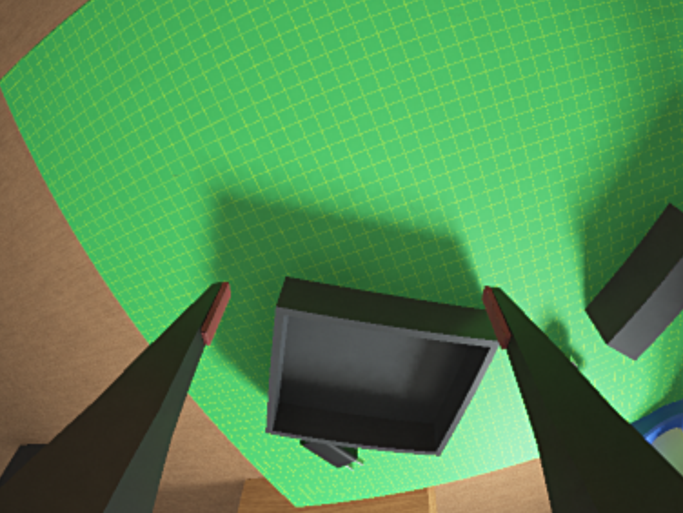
Input: Tell me the distance from the viewpoint to the charger at (335, 453). I need it in meters. Just the number.
Output: 0.349
Input: the depth at the tray at (373, 368)? I need it in meters. Just the number.
Output: 0.313
Input: how far away is the block at (654, 282) from the camera in this shot
I need it in meters. Just the number.
Output: 0.224
Input: Distance between pixel (242, 350) and the tray at (373, 368) please
I need it in meters. Just the number.
Output: 0.100
